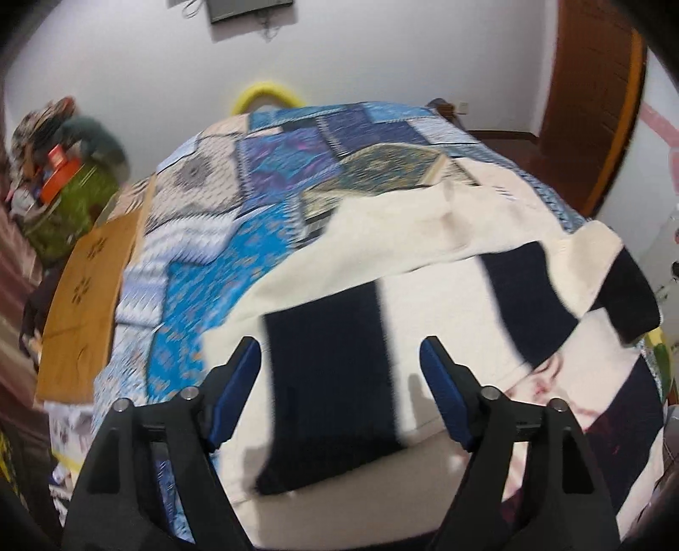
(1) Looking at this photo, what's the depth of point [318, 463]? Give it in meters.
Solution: 0.130 metres
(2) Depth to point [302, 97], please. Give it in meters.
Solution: 1.144 metres
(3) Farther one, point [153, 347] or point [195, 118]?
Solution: point [195, 118]
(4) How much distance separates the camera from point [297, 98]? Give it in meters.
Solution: 1.134 metres
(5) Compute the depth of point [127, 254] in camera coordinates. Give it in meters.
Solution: 0.423 metres
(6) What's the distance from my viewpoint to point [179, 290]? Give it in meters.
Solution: 0.352 metres
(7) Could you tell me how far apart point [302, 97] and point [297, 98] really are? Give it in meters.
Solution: 0.028 metres
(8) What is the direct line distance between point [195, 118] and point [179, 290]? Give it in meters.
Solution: 1.196 metres
